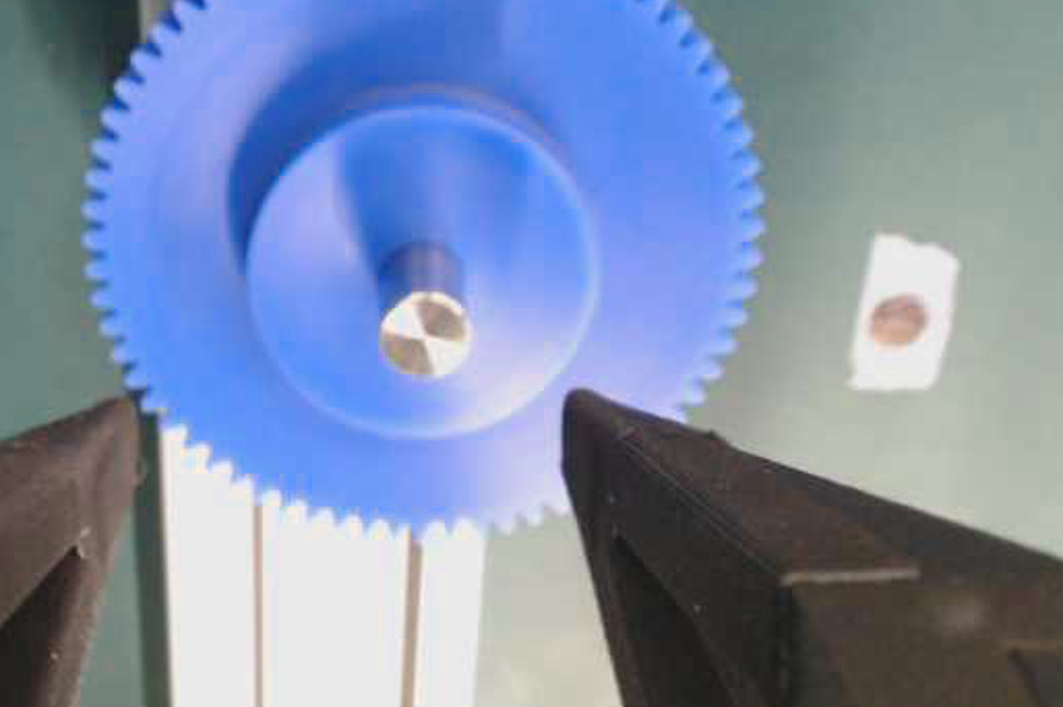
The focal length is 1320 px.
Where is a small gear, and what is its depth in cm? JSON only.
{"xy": [422, 178], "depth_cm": 18.7}
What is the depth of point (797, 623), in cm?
9.6
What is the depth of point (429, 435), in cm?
20.4
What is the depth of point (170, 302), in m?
0.20
